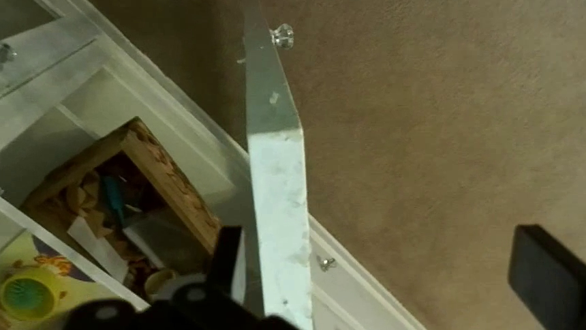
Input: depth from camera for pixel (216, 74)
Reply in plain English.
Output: The estimated depth of pixel (216, 74) from the camera is 1.165 meters.
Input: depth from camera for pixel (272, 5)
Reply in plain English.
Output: The estimated depth of pixel (272, 5) from the camera is 1.116 meters.
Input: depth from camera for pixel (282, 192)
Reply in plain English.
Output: The estimated depth of pixel (282, 192) from the camera is 0.231 meters.
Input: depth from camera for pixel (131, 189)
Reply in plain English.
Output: The estimated depth of pixel (131, 189) from the camera is 0.778 meters.
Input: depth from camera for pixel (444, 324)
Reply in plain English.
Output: The estimated depth of pixel (444, 324) from the camera is 1.523 meters.
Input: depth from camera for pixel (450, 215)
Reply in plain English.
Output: The estimated depth of pixel (450, 215) from the camera is 1.371 meters.
